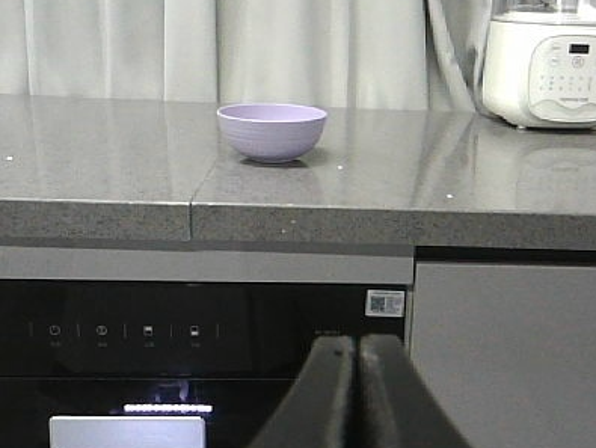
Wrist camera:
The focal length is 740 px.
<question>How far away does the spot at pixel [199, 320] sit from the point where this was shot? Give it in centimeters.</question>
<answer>80.0 cm</answer>
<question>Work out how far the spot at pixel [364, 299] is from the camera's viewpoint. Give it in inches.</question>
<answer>31.0 in</answer>
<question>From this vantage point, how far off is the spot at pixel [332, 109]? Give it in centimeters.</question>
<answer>131.8 cm</answer>
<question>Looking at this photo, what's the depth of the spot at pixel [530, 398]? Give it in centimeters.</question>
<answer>81.4 cm</answer>
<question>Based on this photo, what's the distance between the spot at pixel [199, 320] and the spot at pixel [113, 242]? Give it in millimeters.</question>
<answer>120 mm</answer>
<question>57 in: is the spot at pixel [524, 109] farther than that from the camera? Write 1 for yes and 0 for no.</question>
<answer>0</answer>
